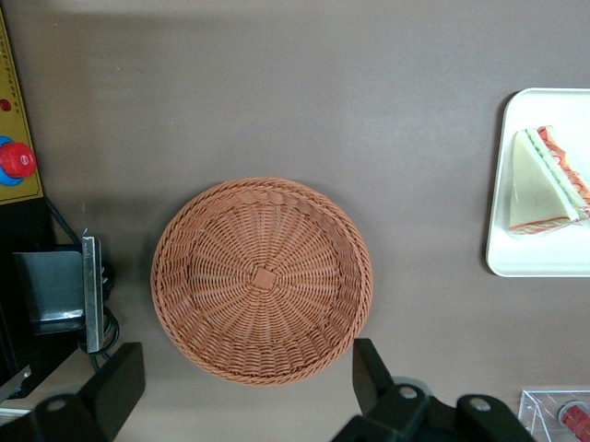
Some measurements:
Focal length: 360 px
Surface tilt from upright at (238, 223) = 87 deg
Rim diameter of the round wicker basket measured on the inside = 0.274 m
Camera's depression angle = 78 deg
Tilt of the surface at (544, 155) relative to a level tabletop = 50 deg
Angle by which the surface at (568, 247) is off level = 0 deg
